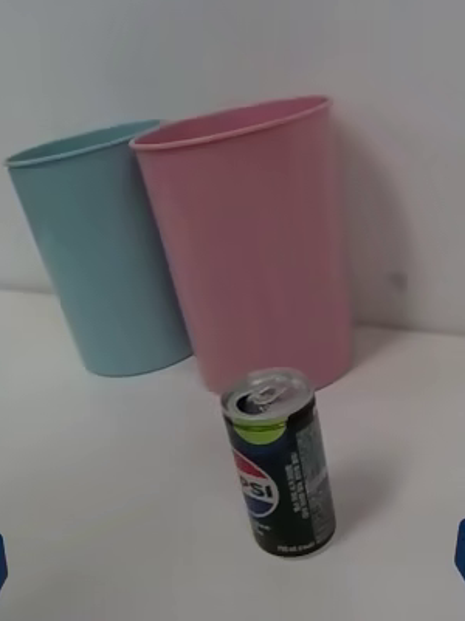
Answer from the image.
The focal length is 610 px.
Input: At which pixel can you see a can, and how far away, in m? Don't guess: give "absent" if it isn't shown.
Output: (278, 468), 0.32m
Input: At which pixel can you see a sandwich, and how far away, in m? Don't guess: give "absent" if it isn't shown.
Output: absent
